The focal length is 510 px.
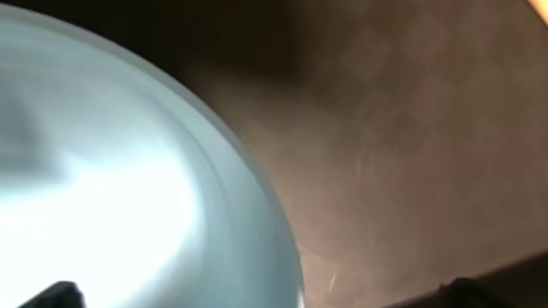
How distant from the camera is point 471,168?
157 millimetres

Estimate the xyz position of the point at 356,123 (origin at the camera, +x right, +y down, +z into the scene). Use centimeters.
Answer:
(2.2, -0.8, 14.1)

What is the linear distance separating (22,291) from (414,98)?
114 mm

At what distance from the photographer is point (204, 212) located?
125mm

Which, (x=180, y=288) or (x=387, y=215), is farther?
(x=387, y=215)

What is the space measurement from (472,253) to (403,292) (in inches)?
1.03

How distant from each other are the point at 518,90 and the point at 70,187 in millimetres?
128

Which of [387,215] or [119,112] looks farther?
[387,215]

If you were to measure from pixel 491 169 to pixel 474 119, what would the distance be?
0.019 metres

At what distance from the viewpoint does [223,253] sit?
0.406 ft

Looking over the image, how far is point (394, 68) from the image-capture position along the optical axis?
0.456 feet

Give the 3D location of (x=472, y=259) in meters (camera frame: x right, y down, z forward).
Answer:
(0.064, 0.034, 0.169)

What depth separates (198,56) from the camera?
0.402ft

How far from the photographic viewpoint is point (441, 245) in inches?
6.46

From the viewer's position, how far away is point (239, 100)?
12.9 centimetres

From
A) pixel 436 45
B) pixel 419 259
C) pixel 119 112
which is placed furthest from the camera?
pixel 419 259

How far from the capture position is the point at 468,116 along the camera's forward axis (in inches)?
5.94

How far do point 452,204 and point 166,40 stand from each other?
99 millimetres

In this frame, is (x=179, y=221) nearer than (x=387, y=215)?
Yes

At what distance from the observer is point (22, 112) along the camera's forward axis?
109mm

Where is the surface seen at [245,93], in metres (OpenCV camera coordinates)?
(-0.007, -0.015, 0.129)

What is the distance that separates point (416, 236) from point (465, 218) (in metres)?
0.017

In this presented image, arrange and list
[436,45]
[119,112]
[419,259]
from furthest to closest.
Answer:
[419,259] → [436,45] → [119,112]
